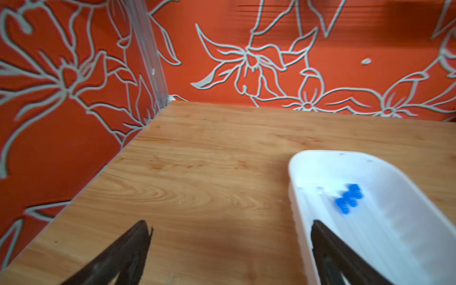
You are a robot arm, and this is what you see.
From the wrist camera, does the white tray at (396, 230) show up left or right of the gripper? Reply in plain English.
In this image, the white tray at (396, 230) sits on the gripper's right.

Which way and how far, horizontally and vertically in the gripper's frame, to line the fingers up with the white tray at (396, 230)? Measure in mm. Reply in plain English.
The in-plane displacement from the gripper axis to the white tray at (396, 230) amounts to 237 millimetres to the right and 125 millimetres down.

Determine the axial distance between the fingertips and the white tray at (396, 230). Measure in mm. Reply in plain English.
The fingertips would draw even with the white tray at (396, 230) after a forward move of 85 millimetres.

